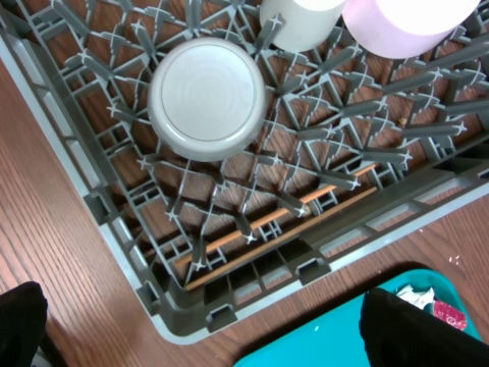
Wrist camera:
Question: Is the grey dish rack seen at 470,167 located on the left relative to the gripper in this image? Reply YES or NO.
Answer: NO

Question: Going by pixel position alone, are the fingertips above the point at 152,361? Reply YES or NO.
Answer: YES

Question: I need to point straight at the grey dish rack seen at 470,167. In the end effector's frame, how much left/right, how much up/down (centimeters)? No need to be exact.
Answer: Right: 27 cm, down: 6 cm

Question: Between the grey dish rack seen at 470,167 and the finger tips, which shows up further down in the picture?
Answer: The finger tips

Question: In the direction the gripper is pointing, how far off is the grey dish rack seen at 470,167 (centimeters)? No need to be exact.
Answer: About 23 cm

